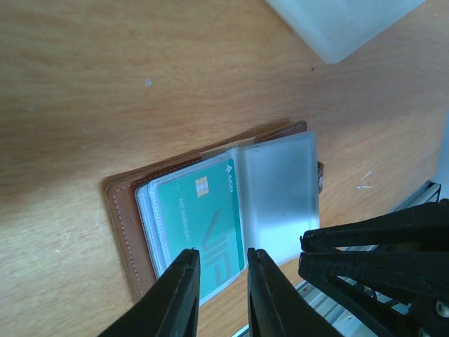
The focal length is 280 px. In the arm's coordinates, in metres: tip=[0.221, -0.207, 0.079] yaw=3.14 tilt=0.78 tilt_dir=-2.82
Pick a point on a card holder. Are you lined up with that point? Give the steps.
Card holder: at (122, 186)
Going straight down, the gripper lands at: (143, 212)
Gap right in the picture ≈ -0.008 m
Gap up in the picture ≈ 0.014 m
Picture right, in the arm's axes = (cos(yaw), sin(yaw)) = (cos(3.14), sin(3.14)) = (-1.000, 0.002)
Picture up, in the arm's axes = (-sin(yaw), cos(yaw)) = (-0.002, -1.000)
Move = gap right × picture right + gap up × picture up = -0.008 × (-1.000, 0.002) + 0.014 × (-0.002, -1.000) = (0.008, -0.014) m
Goal = tip + move = (0.221, -0.207) + (0.008, -0.014) = (0.229, -0.221) m
Length of the move = √(0.008² + (-0.014)²) = 0.016 m
Lined up (within 0.02 m)? 0.016 < 0.02, so yes
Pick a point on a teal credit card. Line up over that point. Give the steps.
Teal credit card: at (198, 203)
Going straight down, the gripper lands at: (143, 212)
Gap right in the picture ≈ 0.033 m
Gap up in the picture ≈ -0.003 m
Picture right, in the arm's axes = (cos(yaw), sin(yaw)) = (cos(3.14), sin(3.14)) = (-1.000, 0.002)
Picture up, in the arm's axes = (-sin(yaw), cos(yaw)) = (-0.002, -1.000)
Move = gap right × picture right + gap up × picture up = 0.033 × (-1.000, 0.002) + (-0.003) × (-0.002, -1.000) = (-0.033, 0.003) m
Goal = tip + move = (0.221, -0.207) + (-0.033, 0.003) = (0.188, -0.204) m
Length of the move = √((-0.033)² + 0.003²) = 0.033 m
Lined up already (within 0.02 m)? 0.033 ≥ 0.02, so no
